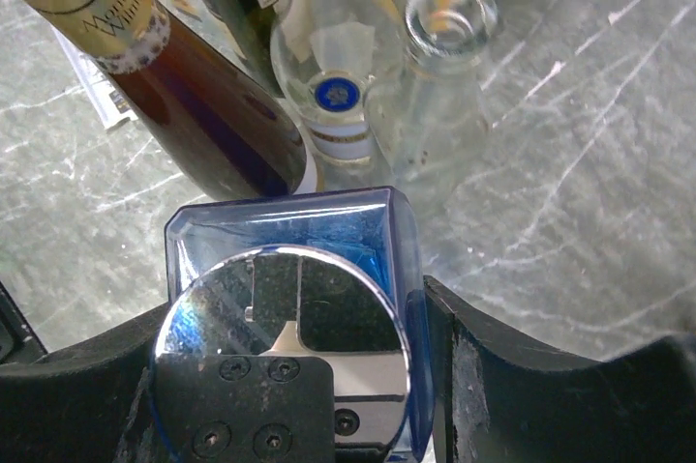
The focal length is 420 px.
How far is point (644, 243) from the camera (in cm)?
36.0
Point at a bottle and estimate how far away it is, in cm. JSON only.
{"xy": [218, 123], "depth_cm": 18.7}
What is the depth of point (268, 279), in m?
0.097
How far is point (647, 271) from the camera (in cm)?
35.6
